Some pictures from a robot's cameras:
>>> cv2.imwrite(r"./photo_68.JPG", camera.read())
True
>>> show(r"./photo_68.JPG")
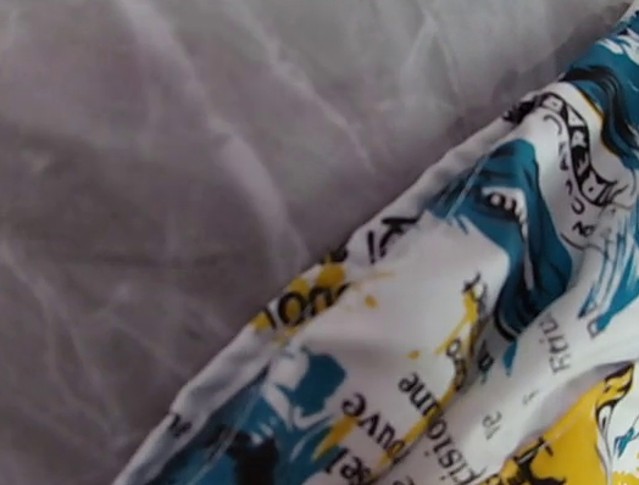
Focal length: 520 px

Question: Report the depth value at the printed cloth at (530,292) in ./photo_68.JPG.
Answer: Around 9.3 cm.

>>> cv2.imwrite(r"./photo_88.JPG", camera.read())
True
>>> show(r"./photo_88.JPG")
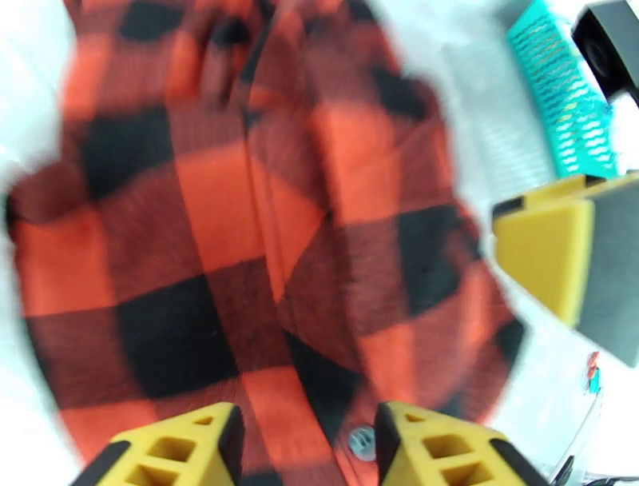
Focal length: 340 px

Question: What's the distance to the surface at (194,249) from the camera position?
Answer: About 12.1 cm.

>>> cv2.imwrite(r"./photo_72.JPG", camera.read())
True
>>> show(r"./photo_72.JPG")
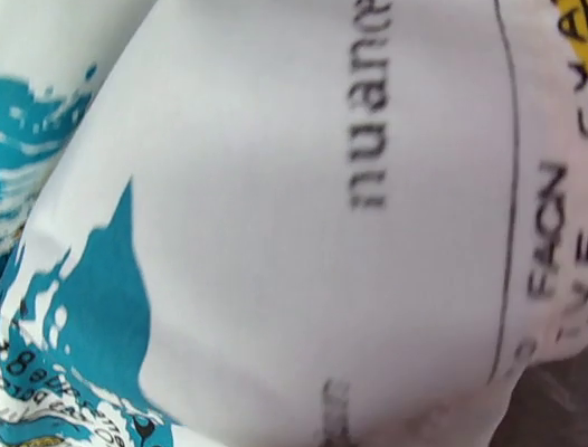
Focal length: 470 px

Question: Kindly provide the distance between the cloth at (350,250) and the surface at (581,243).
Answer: I get 2.6 cm.

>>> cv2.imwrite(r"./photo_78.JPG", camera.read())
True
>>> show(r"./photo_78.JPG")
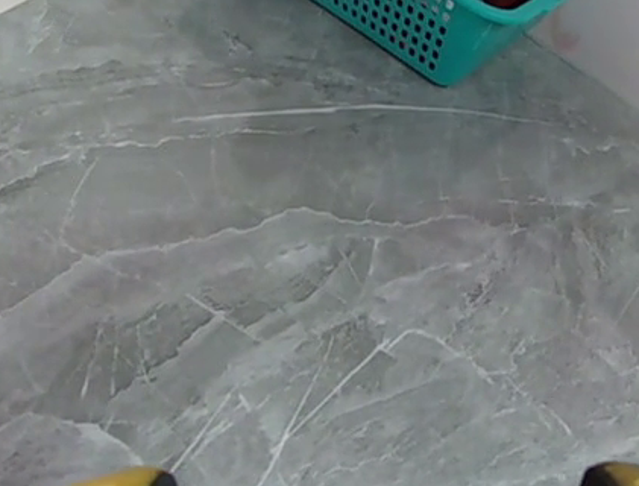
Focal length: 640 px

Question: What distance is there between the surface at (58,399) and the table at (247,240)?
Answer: Approximately 15.2 cm.

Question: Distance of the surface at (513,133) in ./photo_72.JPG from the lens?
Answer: 4.6 cm from the camera.

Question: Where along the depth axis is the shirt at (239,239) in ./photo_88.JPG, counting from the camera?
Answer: Maybe 12.6 cm.

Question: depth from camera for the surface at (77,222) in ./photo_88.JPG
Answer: The surface at (77,222) in ./photo_88.JPG sits about 10.7 cm away.

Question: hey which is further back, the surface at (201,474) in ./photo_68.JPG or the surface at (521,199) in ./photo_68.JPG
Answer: The surface at (521,199) in ./photo_68.JPG, by depth.

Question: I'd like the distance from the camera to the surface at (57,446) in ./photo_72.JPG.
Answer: Roughly 12.3 cm from the viewpoint.

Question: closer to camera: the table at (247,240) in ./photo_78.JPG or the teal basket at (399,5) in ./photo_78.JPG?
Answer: The table, it seems.

